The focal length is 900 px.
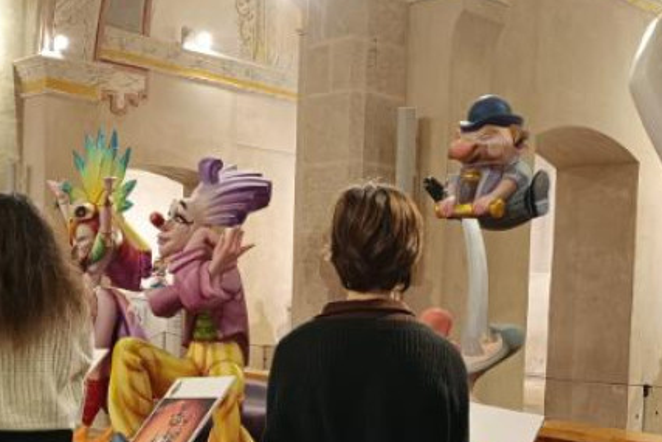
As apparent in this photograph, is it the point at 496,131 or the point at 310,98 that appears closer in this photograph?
the point at 496,131

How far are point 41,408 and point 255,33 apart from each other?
39.7 ft

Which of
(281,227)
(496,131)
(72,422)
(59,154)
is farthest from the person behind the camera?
(281,227)

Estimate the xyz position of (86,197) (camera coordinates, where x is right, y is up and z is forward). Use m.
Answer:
(-1.58, 0.14, 5.97)

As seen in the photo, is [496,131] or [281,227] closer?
[496,131]

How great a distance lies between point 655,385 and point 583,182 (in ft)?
6.56

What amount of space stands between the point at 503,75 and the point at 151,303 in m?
2.95

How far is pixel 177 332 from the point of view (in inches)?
377

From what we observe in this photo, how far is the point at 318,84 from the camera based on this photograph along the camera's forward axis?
630 centimetres

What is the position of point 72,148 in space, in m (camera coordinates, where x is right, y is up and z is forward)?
(-3.01, 0.82, 10.83)

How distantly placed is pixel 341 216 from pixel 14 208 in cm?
149

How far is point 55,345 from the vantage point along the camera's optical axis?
9.28 feet

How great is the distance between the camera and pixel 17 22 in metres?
11.1

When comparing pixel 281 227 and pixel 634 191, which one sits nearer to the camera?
pixel 634 191

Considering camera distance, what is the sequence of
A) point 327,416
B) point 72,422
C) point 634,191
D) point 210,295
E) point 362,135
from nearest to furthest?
point 327,416
point 72,422
point 210,295
point 362,135
point 634,191

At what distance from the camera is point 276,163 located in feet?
44.7

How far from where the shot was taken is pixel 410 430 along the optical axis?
5.51 feet

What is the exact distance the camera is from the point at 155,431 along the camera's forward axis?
3927mm

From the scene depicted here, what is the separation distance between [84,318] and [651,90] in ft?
6.40

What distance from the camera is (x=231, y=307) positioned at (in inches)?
202

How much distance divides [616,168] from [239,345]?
443 cm

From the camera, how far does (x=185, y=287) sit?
4996mm

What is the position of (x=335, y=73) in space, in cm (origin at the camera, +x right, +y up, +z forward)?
(4, 98, 619)
